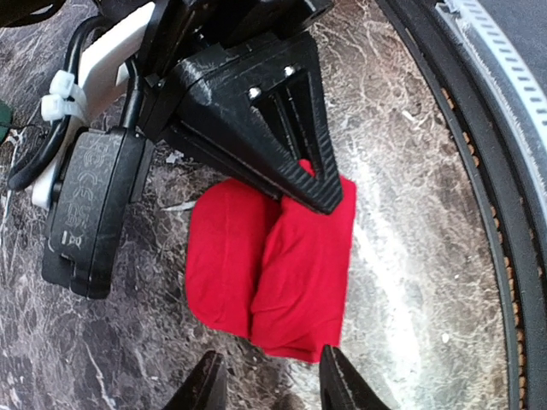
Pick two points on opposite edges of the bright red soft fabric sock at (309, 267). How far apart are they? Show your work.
Real size ≈ 3.7 cm
Opposite edges: (263, 261), (347, 273)
Size in the image = sqrt((347 - 263)^2 + (273 - 261)^2) = 85 px
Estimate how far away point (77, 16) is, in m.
0.241
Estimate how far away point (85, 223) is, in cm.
6.9
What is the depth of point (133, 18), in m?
0.070
